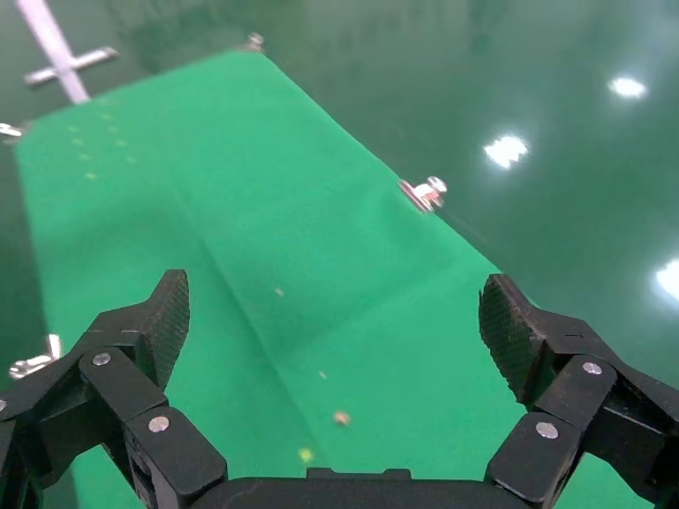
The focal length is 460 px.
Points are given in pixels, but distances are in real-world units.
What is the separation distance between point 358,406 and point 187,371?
233mm

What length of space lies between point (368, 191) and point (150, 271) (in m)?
0.39

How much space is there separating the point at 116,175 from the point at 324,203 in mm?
441

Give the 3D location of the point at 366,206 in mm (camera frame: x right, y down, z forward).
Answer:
(43, -80, 771)

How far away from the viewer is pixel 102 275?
2.413ft

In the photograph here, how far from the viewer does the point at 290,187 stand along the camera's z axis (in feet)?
2.70

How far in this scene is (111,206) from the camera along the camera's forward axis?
0.84m

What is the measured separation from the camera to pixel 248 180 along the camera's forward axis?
0.85 meters

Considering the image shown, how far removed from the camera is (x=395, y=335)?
1.944 feet

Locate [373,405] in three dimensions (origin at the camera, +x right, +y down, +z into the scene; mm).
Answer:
(39, 176, 540)

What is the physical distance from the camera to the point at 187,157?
90.8 cm

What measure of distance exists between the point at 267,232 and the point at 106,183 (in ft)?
1.25

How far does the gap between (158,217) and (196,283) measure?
0.623ft

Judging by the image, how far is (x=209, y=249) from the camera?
75.2 centimetres

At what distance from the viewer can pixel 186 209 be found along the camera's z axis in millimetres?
817

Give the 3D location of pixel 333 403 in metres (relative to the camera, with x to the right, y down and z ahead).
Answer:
(-0.008, 0.177, 0.548)

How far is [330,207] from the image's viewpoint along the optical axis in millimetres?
780

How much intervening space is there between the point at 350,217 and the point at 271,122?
325 millimetres
